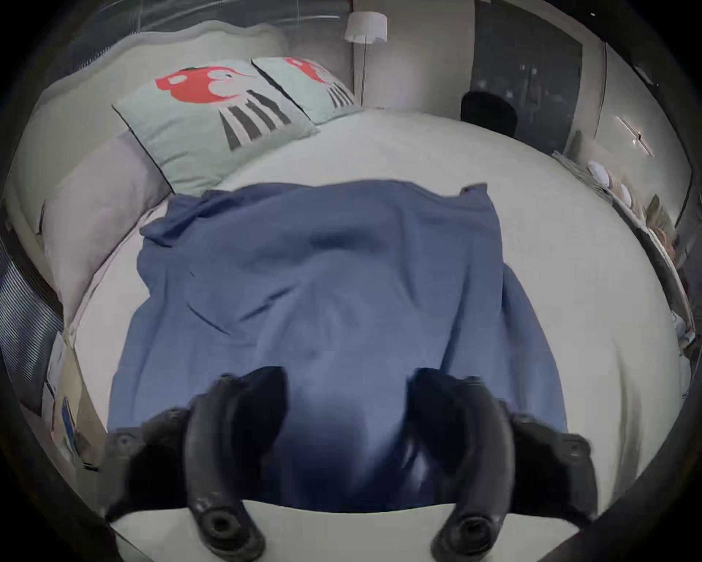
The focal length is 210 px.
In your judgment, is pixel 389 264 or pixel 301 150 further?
pixel 301 150

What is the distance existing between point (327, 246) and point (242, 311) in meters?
0.097

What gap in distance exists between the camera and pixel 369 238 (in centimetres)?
19.0

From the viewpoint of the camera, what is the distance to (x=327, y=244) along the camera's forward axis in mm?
191

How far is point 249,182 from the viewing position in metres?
0.285

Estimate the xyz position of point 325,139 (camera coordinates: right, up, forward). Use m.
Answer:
(-0.061, 0.329, 0.414)

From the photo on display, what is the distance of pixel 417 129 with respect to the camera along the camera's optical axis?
1.680 feet

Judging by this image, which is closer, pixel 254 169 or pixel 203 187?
pixel 203 187

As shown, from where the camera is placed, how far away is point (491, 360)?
12.8 centimetres

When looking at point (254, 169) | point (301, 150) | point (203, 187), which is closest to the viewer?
point (203, 187)

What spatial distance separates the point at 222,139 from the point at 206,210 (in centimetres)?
19.0

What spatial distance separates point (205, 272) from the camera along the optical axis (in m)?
0.169

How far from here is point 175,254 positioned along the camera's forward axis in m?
0.168

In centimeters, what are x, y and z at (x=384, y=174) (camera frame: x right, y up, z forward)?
(4.8, 15.5, 27.7)

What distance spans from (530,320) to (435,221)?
0.135 metres

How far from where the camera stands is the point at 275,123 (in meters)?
0.339

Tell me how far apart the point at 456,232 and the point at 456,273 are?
0.048 meters

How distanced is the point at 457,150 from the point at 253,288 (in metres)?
0.506

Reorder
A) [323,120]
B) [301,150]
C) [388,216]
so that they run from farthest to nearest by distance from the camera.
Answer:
[323,120] > [301,150] > [388,216]

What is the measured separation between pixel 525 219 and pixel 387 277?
0.235 m

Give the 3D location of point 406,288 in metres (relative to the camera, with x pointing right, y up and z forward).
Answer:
(0.045, -0.007, 0.168)

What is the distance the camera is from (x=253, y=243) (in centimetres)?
18.1

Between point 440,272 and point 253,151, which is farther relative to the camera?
point 253,151
